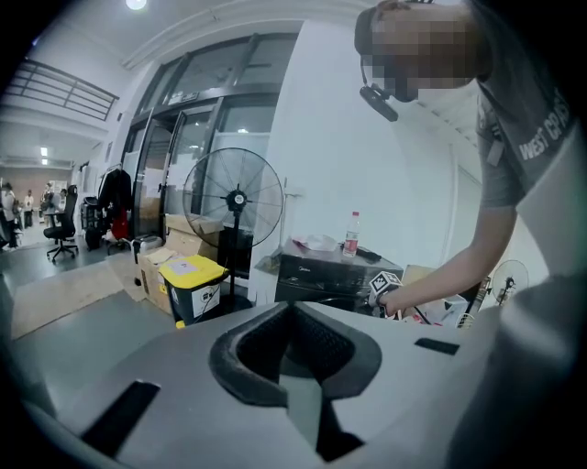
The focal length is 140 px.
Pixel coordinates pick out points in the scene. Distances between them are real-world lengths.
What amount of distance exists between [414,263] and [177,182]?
325.4 cm

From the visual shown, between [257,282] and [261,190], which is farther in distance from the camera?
[257,282]

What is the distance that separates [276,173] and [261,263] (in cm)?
84.3

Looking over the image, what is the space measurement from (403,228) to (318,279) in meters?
1.268

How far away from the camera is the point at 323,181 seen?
121.5 centimetres

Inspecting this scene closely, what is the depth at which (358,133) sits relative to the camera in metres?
1.105

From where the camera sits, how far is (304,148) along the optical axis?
1177 mm

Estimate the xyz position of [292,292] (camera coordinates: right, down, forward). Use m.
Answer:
(0.010, 0.257, 0.589)

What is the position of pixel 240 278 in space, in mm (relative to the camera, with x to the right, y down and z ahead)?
(-638, 560, 1702)

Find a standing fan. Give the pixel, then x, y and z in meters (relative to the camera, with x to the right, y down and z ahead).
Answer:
[237, 201], at (-0.393, -0.253, 0.979)

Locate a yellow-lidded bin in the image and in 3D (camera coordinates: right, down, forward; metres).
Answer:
[189, 284], at (-0.598, 0.295, 0.695)

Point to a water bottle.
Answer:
(349, 235)

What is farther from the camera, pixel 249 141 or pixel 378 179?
pixel 249 141

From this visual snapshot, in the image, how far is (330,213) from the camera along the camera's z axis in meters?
1.256

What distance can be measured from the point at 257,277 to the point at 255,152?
1.454 metres

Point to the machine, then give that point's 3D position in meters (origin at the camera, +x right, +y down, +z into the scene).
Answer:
(321, 275), at (0.133, 0.170, 0.564)

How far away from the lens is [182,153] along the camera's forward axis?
61.51 inches

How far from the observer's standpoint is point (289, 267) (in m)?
0.572

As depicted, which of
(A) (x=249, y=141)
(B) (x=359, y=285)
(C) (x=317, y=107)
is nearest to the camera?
(B) (x=359, y=285)

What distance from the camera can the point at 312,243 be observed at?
0.707 metres

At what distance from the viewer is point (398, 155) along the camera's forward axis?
1.101 m
